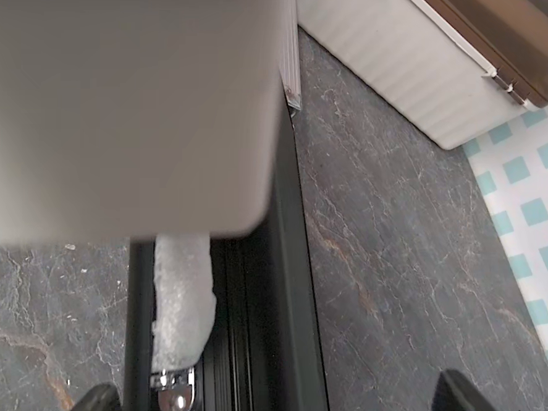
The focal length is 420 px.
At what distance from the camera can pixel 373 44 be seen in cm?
49.1

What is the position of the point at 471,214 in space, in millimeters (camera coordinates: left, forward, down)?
(-270, 573, 9)

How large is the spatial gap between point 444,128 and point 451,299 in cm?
20.6

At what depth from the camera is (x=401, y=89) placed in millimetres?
527

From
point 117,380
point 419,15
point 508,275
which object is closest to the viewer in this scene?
point 117,380

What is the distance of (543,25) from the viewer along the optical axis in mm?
420

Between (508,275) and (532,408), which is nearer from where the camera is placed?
(532,408)

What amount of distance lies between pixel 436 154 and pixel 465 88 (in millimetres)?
112

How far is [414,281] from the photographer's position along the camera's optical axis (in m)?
0.47

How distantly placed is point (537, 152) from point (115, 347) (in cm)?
58.1

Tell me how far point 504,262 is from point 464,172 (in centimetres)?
12.6

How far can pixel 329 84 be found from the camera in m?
0.51

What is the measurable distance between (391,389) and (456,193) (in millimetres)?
280

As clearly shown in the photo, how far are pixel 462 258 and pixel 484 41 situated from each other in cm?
24.3

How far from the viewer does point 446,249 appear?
0.52 metres

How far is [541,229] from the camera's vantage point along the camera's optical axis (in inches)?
23.02

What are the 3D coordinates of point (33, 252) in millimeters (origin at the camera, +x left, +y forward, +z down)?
(168, 290, 29)

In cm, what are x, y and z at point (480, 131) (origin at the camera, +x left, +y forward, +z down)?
(-26.6, 53.3, -9.1)

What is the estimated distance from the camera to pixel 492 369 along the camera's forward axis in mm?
490

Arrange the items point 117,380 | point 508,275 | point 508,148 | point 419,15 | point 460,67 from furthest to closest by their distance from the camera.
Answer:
point 508,148 → point 508,275 → point 460,67 → point 419,15 → point 117,380

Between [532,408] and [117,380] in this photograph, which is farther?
[532,408]

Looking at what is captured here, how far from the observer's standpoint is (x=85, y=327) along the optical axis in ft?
0.96
